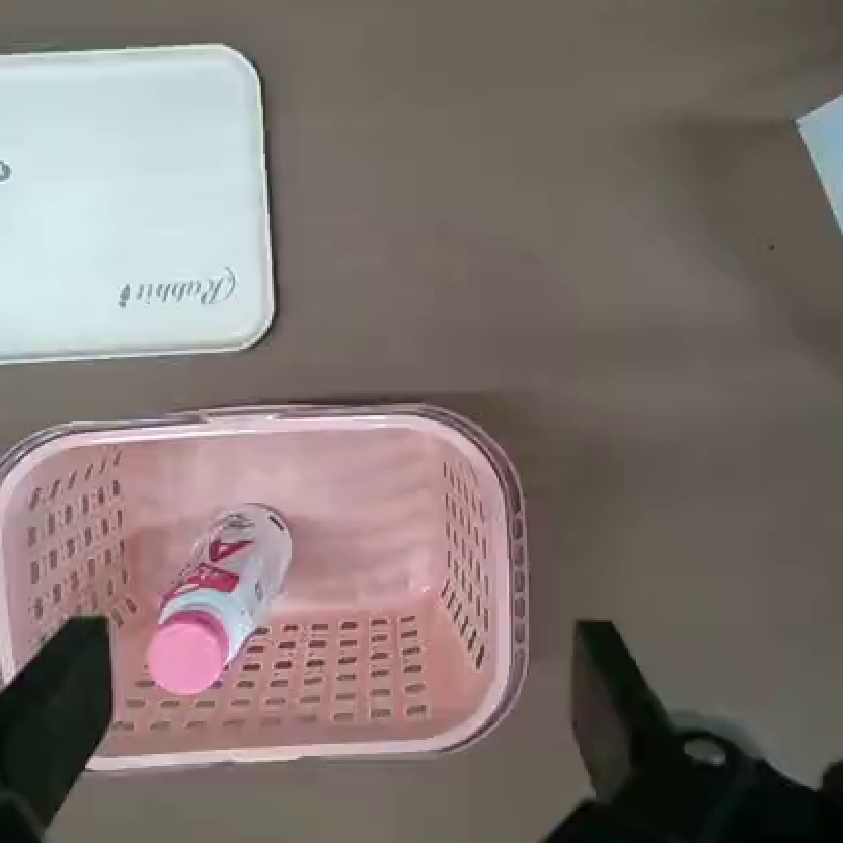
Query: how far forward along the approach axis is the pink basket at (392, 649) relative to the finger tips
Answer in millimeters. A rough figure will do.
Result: About 366 mm along the axis.
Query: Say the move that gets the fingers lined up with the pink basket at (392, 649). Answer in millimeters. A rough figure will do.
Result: 4 mm right and 186 mm down should do it.
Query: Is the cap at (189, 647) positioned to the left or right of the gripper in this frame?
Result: From what I can see, left.
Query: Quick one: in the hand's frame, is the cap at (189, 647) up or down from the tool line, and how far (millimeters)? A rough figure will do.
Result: Around 117 mm down, I think.
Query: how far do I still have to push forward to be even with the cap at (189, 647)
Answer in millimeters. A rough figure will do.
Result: 226 mm along the approach axis.
